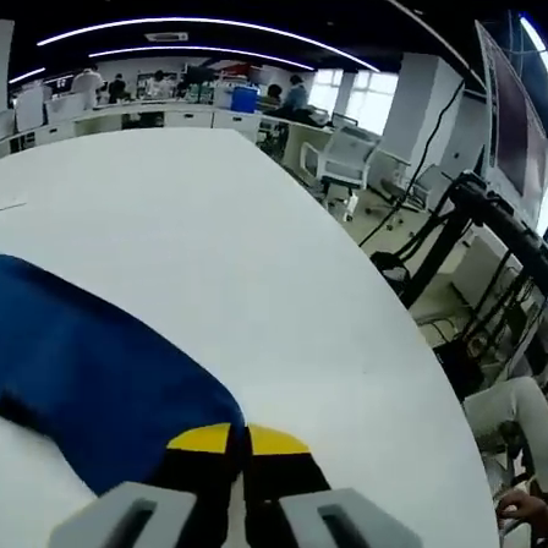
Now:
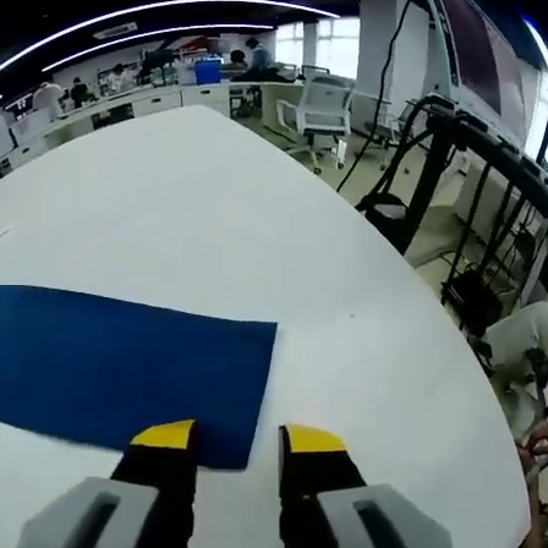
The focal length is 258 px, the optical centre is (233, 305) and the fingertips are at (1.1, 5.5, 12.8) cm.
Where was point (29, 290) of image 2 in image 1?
[28, 268]
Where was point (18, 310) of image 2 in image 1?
[12, 287]
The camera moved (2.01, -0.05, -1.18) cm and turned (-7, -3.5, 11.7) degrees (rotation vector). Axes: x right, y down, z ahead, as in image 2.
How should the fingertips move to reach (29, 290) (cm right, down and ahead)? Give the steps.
In image 1: (28, 268)
Lens distortion: too large to triangulate
Depth by eye ≈ 19.5 cm
Right of the camera ≈ -19.9 cm
Down from the camera ≈ -1.5 cm
From the fingertips = (right, down, depth) − fingertips = (-19.9, -1.5, 19.5) − (1.1, 5.5, 12.8) = (-21.0, -7.0, 6.7) cm
Between the fingers? no
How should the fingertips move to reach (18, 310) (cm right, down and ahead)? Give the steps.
In image 1: (12, 287)
Lens distortion: too large to triangulate
Depth by eye ≈ 18.2 cm
Right of the camera ≈ -20.3 cm
Down from the camera ≈ 0.4 cm
From the fingertips = (right, down, depth) − fingertips = (-20.3, 0.4, 18.2) − (1.1, 5.5, 12.8) = (-21.4, -5.1, 5.4) cm
Between the fingers? no
